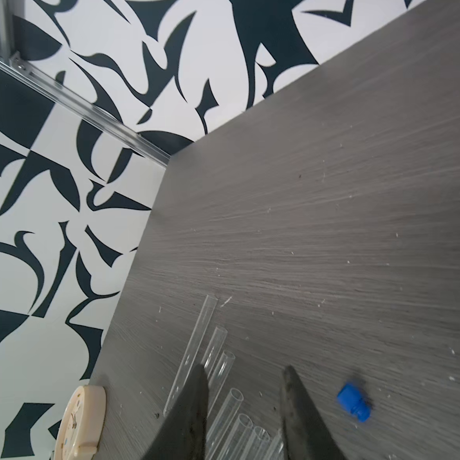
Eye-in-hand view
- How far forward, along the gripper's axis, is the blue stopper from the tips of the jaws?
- 5.9 cm
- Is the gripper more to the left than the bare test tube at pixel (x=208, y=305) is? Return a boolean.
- false
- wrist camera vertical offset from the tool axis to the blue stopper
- 10.3 cm down
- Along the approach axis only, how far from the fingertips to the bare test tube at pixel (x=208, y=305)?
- 22.7 cm
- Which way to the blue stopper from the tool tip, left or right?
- right
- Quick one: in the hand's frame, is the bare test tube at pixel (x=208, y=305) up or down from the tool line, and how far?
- 17.4 cm down
